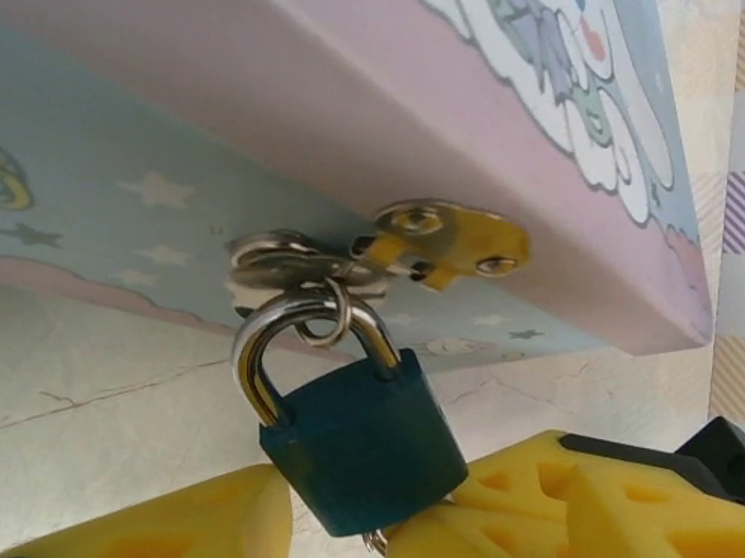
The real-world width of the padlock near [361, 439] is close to 2.5 cm.
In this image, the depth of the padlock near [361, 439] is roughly 8.2 cm.
